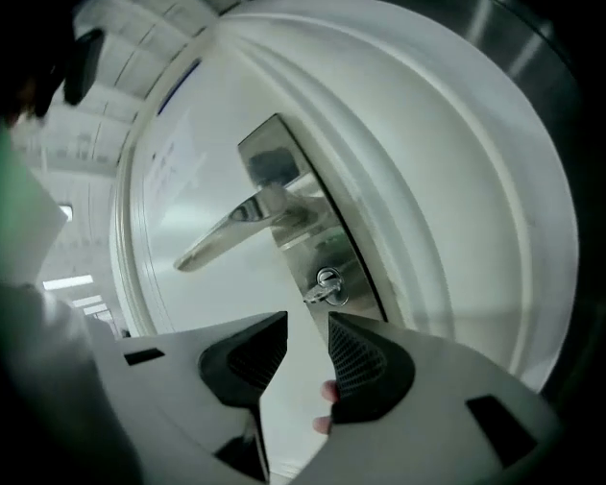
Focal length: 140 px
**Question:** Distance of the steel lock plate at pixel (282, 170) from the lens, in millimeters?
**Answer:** approx. 142 millimeters

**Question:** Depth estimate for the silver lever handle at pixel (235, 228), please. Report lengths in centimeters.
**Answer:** approx. 9.2 centimeters

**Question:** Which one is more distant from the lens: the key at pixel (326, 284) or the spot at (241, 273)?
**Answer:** the spot at (241, 273)

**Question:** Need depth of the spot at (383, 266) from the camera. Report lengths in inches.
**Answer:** approx. 4.6 inches

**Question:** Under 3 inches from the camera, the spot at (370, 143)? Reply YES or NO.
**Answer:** NO

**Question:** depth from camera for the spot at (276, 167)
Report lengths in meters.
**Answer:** approx. 0.145 meters

